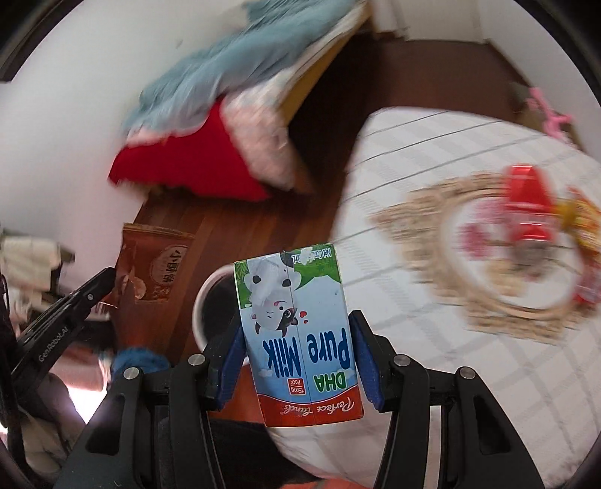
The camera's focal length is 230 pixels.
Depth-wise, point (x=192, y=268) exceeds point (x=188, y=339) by 6.1 inches.
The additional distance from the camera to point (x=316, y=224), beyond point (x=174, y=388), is 31.2 inches.
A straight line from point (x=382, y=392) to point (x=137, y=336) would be 58.4 inches long.
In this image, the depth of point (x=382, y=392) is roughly 2.4 inches.
